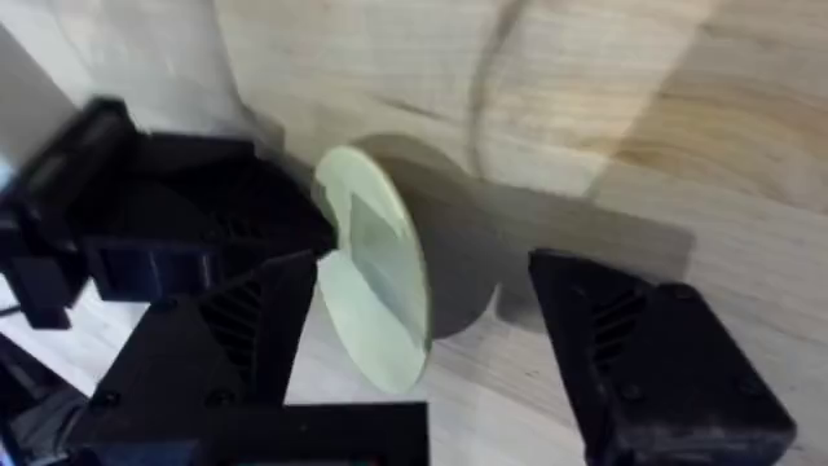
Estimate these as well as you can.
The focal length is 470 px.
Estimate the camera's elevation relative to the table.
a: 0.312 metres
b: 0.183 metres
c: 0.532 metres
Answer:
b: 0.183 metres
